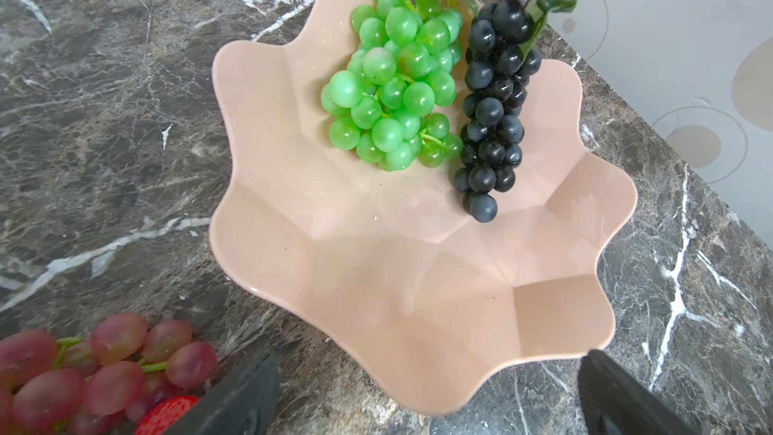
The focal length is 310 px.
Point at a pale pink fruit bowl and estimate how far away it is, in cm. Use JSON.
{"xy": [284, 253], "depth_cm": 14.5}
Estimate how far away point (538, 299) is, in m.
0.184
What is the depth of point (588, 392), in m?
0.090
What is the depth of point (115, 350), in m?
0.135
